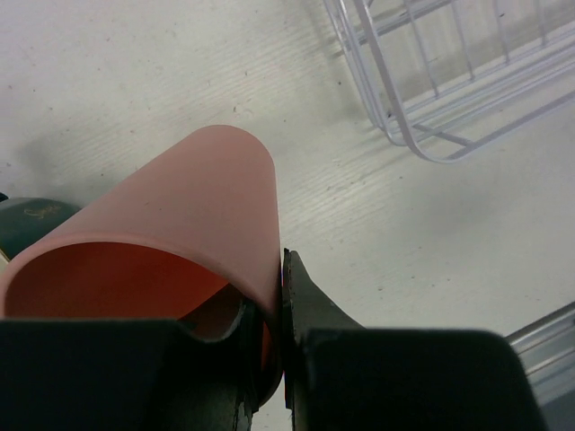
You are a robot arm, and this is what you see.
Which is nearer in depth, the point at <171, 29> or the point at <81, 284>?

point at <81, 284>

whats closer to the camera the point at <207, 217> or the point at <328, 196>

point at <207, 217>

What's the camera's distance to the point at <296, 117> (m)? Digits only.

0.27

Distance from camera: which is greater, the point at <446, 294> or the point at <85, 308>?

point at <446, 294>

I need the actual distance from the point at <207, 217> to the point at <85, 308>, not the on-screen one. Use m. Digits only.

0.06

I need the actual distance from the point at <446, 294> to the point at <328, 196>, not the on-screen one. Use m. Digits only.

0.15

